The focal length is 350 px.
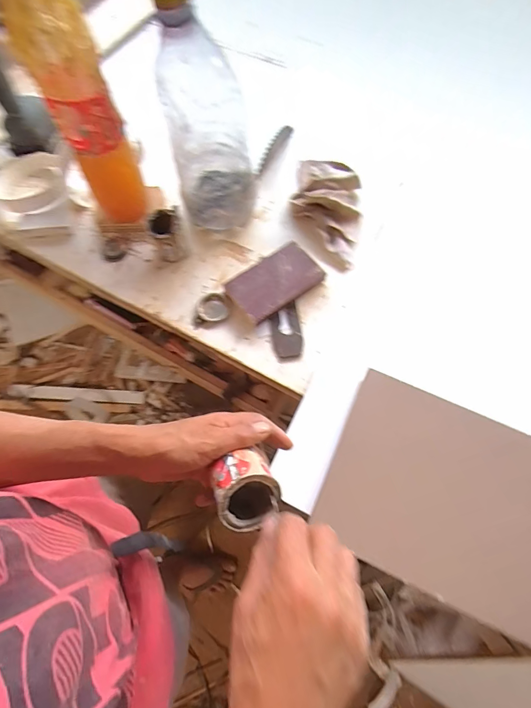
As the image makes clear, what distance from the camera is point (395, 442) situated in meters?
0.495

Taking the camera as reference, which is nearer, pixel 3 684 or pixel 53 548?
pixel 3 684

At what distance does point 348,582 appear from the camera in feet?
0.747

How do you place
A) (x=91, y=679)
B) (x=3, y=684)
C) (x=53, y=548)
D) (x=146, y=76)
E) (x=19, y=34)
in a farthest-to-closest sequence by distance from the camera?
(x=146, y=76), (x=19, y=34), (x=53, y=548), (x=91, y=679), (x=3, y=684)

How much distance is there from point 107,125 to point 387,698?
141.5 centimetres

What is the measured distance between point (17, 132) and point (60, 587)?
2.322 ft

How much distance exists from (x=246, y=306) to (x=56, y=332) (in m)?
1.108

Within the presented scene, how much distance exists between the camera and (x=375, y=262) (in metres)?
0.555

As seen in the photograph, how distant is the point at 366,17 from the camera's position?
112.9cm

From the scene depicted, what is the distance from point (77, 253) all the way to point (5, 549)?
46.0cm

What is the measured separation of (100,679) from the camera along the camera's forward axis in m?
0.247

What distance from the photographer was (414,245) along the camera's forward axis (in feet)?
1.910

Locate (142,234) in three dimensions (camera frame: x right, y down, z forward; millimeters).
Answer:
(-200, -194, 570)

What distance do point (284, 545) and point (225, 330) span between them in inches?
13.20

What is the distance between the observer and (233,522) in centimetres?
28.5

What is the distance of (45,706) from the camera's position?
0.636 ft

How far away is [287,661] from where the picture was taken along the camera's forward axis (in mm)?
184

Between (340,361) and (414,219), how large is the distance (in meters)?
0.298

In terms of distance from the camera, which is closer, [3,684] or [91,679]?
[3,684]

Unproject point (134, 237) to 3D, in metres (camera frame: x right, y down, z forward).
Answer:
(-0.214, -0.190, 0.572)

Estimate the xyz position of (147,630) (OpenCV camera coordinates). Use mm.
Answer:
(-137, 321, 407)

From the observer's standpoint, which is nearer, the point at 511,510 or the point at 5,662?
the point at 5,662

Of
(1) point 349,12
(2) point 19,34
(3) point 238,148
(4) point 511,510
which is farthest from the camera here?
(1) point 349,12
